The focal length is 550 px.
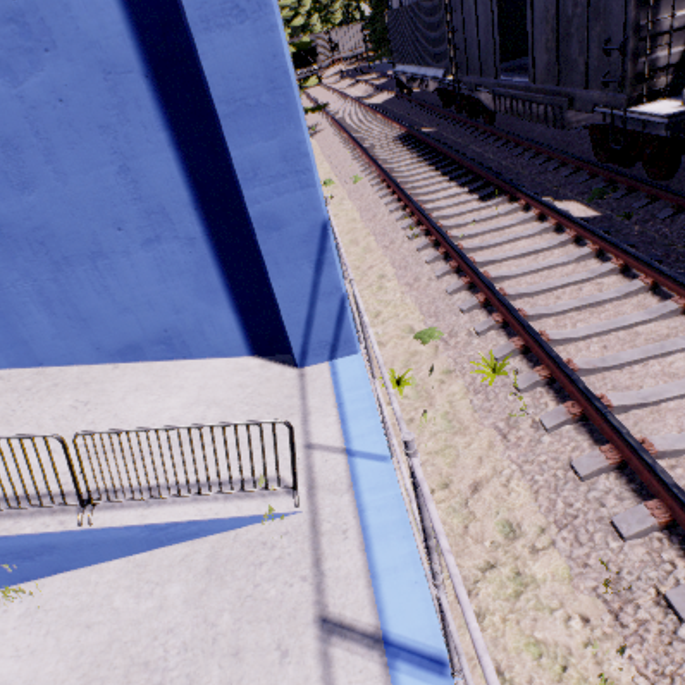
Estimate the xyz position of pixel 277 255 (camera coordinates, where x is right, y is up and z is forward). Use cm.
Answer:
(-83, 109, 739)

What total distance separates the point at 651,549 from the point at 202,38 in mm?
6570

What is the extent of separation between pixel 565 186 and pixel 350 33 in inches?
3208

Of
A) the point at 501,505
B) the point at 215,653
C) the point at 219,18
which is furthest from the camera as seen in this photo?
the point at 219,18

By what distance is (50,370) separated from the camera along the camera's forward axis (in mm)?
8121

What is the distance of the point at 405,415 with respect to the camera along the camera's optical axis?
6.59 metres

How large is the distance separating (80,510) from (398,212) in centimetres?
1041

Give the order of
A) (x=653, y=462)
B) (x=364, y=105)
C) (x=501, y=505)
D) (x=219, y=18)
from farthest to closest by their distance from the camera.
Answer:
1. (x=364, y=105)
2. (x=219, y=18)
3. (x=501, y=505)
4. (x=653, y=462)

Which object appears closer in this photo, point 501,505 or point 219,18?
point 501,505

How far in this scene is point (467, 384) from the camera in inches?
270

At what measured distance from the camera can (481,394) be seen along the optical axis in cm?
658

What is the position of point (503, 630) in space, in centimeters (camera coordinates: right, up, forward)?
(121, -218, 389)

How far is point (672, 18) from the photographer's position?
391 inches

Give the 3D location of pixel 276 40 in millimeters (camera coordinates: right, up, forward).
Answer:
(-705, 3192, 6401)

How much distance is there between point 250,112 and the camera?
21.9ft

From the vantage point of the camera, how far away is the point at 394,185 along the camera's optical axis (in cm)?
1520

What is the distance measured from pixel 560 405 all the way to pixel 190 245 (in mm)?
5162

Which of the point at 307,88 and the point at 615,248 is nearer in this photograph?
the point at 615,248

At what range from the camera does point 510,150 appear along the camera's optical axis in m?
16.7

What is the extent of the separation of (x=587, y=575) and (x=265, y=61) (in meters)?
6.07

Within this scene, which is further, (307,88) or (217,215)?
(307,88)

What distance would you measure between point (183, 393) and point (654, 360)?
5912 millimetres

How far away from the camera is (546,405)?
599 centimetres
